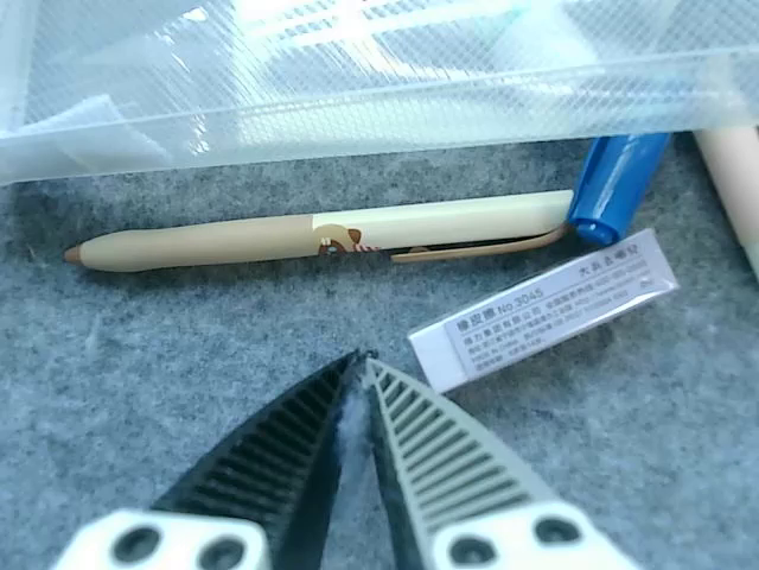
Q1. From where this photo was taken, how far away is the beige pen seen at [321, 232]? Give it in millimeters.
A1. Looking through the camera, the beige pen seen at [321, 232] is about 133 millimeters away.

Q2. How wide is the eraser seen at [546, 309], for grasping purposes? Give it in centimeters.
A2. The estimated width of the eraser seen at [546, 309] is 1.6 centimeters.

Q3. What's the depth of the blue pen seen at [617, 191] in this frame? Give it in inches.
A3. The blue pen seen at [617, 191] is at a depth of 4.9 inches.

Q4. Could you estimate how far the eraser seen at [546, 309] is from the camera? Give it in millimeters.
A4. The distance between the lens and the eraser seen at [546, 309] is 123 millimeters.

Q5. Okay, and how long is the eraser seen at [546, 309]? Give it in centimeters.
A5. A ruler laid along the eraser seen at [546, 309] would read about 6.1 centimeters.

